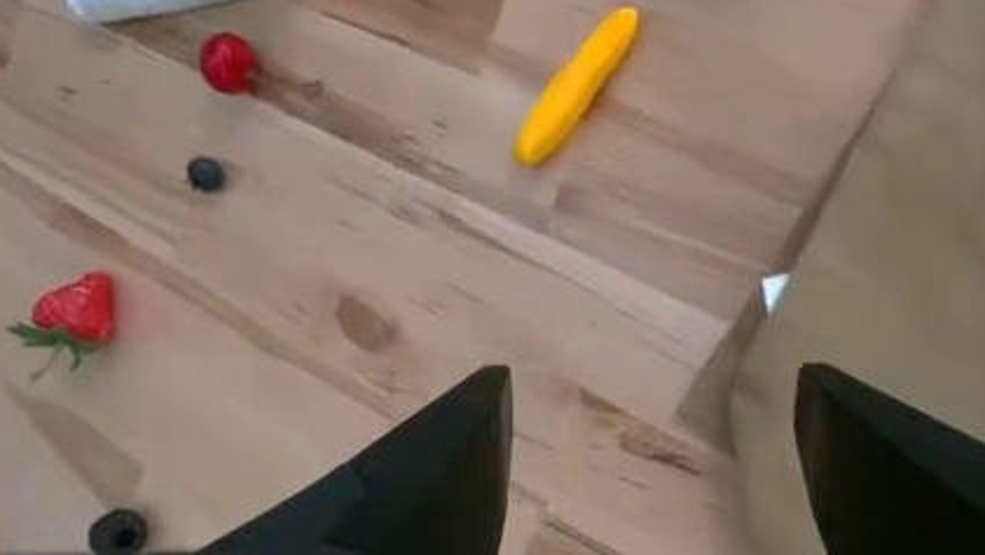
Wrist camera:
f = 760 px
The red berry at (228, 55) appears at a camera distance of 12.4 inches.
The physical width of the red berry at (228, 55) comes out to 0.9 inches.
